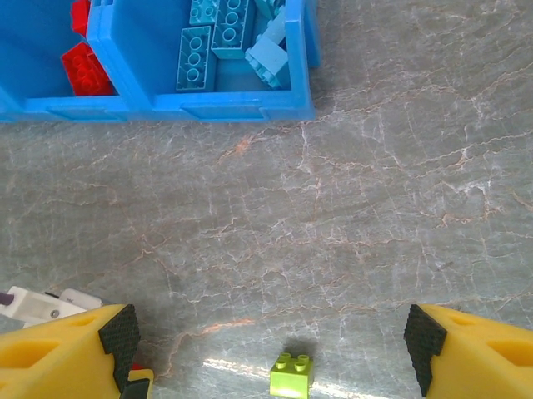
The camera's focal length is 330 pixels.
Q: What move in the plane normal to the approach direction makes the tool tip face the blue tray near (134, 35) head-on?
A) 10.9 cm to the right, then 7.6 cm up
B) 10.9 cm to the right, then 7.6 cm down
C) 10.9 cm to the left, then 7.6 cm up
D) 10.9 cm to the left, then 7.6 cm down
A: C
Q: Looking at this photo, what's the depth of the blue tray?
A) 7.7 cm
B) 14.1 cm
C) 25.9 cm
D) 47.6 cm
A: C
